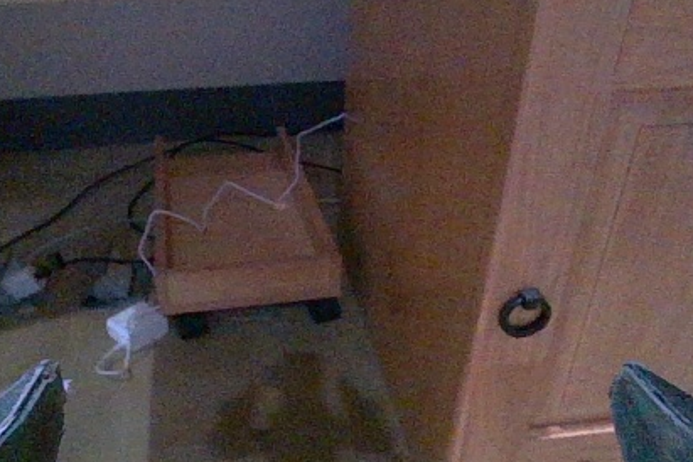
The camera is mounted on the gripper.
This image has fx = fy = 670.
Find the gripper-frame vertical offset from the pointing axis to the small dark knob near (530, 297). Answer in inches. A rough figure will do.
9 in down.

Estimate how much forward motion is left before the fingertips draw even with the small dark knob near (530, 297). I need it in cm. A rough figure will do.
~33 cm.

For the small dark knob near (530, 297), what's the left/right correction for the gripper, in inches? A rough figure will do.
7 in right.

